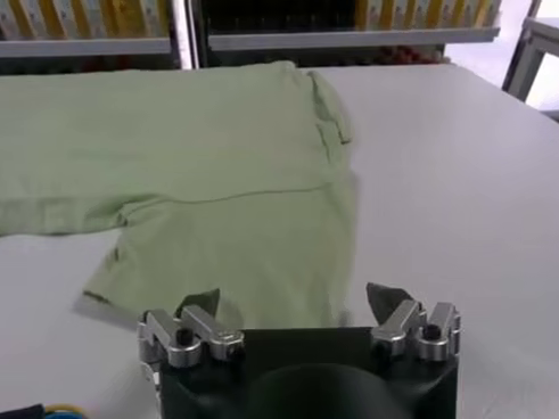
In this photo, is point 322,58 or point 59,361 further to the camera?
point 322,58

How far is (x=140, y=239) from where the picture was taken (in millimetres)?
293

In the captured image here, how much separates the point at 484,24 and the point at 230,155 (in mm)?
1139

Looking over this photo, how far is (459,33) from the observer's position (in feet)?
3.713

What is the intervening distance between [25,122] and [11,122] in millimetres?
16

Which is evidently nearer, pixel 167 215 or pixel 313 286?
pixel 313 286

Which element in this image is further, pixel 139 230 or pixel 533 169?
pixel 533 169

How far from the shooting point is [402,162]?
1.289 feet

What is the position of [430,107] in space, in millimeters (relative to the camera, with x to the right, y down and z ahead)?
(205, -137, 505)

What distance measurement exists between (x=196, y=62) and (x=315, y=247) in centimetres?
86.9

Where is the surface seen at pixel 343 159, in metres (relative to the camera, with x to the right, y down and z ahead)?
(0.066, -0.051, 0.391)

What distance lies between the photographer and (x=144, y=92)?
0.535 meters

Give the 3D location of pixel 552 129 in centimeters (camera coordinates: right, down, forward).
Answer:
(33.8, -9.9, 45.7)

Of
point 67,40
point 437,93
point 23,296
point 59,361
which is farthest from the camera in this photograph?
point 67,40

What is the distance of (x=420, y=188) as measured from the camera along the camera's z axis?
13.96 inches

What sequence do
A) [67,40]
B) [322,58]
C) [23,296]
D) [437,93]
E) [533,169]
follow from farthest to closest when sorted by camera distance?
1. [322,58]
2. [67,40]
3. [437,93]
4. [533,169]
5. [23,296]

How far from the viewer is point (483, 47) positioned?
1.706m

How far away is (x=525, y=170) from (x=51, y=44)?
1.137 meters

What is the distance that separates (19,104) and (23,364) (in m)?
0.413

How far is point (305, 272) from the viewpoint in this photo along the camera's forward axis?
0.870ft

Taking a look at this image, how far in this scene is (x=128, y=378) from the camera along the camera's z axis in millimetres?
207

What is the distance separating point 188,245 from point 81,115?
11.54 inches

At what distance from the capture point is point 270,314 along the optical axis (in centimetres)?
23.7
